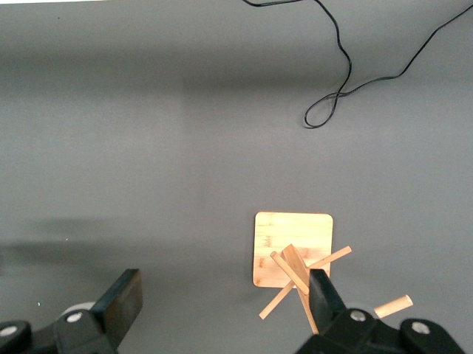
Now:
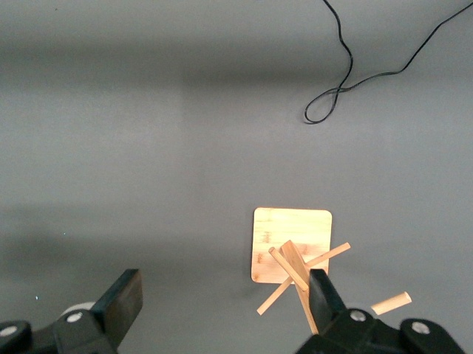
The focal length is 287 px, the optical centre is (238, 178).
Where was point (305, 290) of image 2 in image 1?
[307, 293]
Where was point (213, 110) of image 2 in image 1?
[213, 116]
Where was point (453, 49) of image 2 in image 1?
[450, 53]
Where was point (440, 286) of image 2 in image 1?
[441, 289]
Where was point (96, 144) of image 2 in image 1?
[98, 150]
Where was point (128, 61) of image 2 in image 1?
[129, 68]
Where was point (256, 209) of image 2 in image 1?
[258, 214]
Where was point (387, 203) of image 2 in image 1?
[387, 207]
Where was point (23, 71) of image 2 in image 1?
[25, 79]
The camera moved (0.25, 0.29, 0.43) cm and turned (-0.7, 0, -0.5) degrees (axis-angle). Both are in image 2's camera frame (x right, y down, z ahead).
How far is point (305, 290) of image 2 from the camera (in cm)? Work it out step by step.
Same point in image 1: (307, 293)
Lens distortion: small
Without the rotation = (307, 293) rotated by (0.7, 0, 0.5) degrees = (306, 290)
Shift in x = 306 - 305 = 1 px, too small to triangulate
Depth ≈ 37.3 cm
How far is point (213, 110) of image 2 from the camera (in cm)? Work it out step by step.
Same point in image 1: (213, 116)
Lens distortion: small
Without the rotation = (213, 116) rotated by (0.7, 0, 0.5) degrees = (213, 112)
Shift in y = 112 - 110 = 2 px, too small to triangulate
Depth ≈ 59.3 cm
